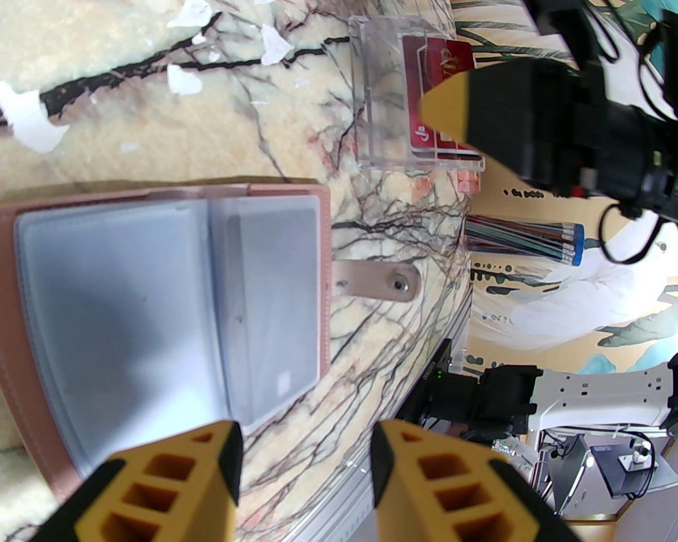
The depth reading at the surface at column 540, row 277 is 57 cm.
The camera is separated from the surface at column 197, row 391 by 11 cm.
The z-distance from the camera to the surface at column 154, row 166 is 10 cm.
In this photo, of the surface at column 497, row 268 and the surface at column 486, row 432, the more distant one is the surface at column 497, row 268.
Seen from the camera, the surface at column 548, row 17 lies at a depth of 12 cm.
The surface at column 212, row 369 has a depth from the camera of 12 cm.
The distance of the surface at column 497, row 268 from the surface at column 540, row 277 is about 9 cm.
